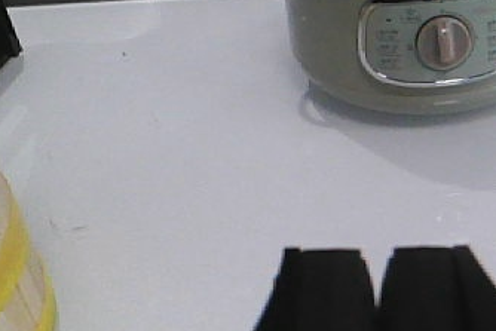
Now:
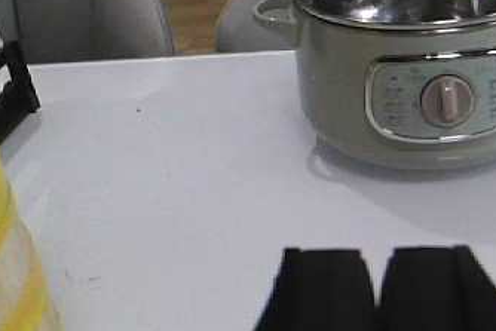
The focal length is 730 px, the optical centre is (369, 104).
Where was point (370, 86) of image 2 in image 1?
[363, 28]
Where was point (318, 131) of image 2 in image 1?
[310, 75]
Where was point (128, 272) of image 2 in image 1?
[115, 221]
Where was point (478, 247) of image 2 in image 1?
[475, 193]
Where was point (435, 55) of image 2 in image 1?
out of view
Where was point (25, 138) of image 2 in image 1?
[8, 83]
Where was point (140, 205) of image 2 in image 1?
[127, 152]
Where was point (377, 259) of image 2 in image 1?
[372, 206]
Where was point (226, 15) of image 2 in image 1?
out of view
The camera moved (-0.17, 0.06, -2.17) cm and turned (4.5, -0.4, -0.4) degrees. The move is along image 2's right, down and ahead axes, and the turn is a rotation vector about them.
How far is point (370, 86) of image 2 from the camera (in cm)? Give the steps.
In image 1: (363, 28)
Lens distortion: small
Corrected for the turn = (363, 28) rotated by (-4.5, 0.4, 0.4) degrees = (368, 86)
Shift in x = 368 − 370 = -2 px, too small to triangulate
Depth by eye ≈ 55.7 cm
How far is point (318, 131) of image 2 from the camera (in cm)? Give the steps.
In image 1: (310, 75)
Lens distortion: small
Corrected for the turn = (310, 75) rotated by (-4.5, 0.4, 0.4) degrees = (315, 132)
Shift in x = 315 − 318 = -3 px, too small to triangulate
Depth by eye ≈ 62.9 cm
